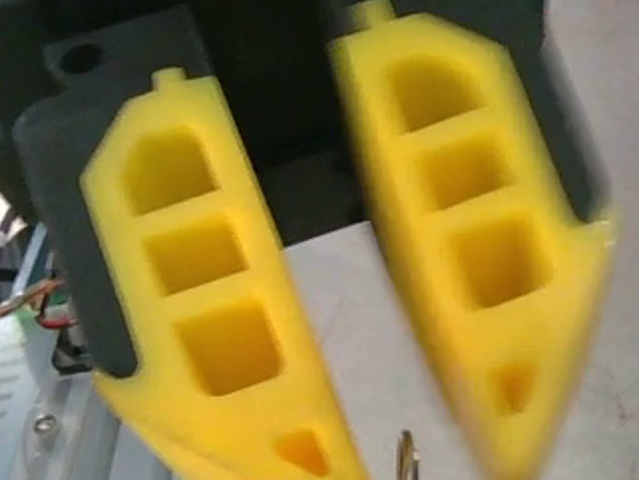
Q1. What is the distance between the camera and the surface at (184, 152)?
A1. Depth: 4.1 inches.

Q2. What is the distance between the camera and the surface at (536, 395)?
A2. Depth: 3.5 inches.

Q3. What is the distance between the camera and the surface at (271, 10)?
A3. Depth: 4.8 inches.

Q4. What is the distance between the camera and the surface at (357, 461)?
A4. Depth: 3.5 inches.

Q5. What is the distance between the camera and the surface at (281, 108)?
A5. Depth: 5.4 inches.

